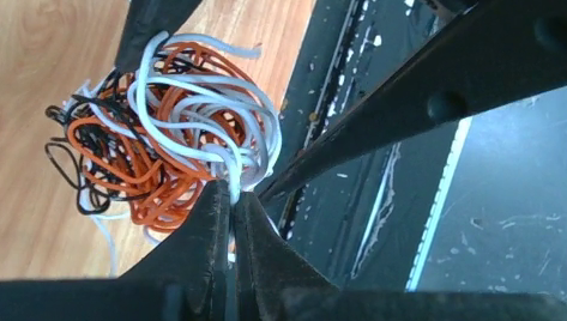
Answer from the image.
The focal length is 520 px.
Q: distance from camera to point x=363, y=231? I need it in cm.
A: Its depth is about 41 cm.
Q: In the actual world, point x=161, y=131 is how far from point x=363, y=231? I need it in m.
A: It's about 0.28 m.
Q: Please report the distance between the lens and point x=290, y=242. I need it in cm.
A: 39 cm from the camera.
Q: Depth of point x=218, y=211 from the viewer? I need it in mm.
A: Approximately 120 mm.
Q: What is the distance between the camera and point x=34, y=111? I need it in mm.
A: Roughly 297 mm from the viewpoint.
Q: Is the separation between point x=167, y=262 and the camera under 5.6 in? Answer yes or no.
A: Yes
